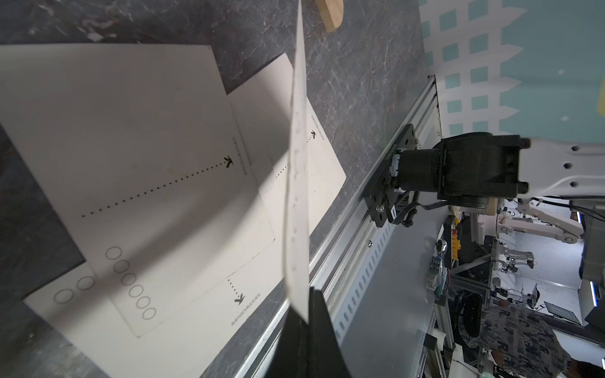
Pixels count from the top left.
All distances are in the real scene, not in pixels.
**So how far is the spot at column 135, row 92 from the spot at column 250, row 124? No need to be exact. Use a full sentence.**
The segment joining the spot at column 135, row 92 and the spot at column 250, row 124 has a length of 7 centimeters.

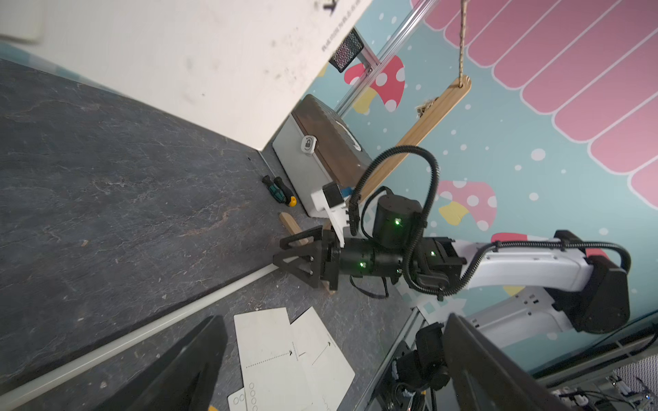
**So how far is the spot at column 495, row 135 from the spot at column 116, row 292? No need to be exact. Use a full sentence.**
The segment joining the spot at column 495, row 135 and the spot at column 116, row 292 has a length of 90 centimeters.

